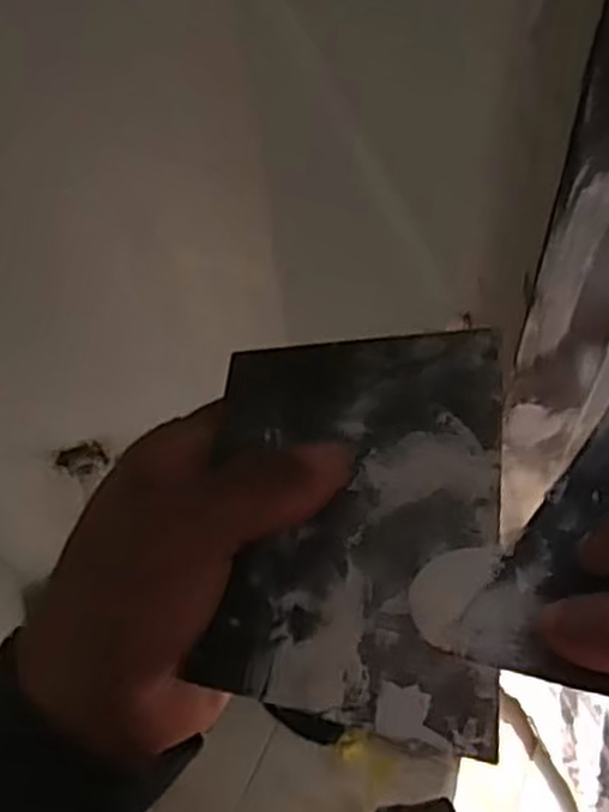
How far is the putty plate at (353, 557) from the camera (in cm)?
28.6
